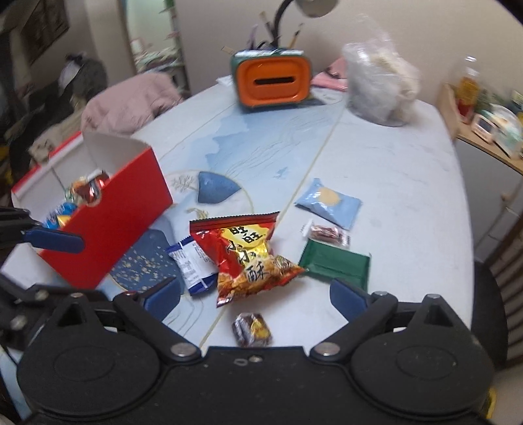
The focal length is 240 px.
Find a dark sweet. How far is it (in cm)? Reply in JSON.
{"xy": [252, 330], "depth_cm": 21.9}
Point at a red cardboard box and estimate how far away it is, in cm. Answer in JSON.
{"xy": [108, 226], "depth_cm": 27.7}
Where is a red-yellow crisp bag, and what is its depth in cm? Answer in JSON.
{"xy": [248, 255], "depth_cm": 23.0}
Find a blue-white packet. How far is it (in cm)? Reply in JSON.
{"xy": [190, 262], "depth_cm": 28.5}
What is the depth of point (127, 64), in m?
1.618
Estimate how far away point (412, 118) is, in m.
0.551
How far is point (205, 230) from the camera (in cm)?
25.6
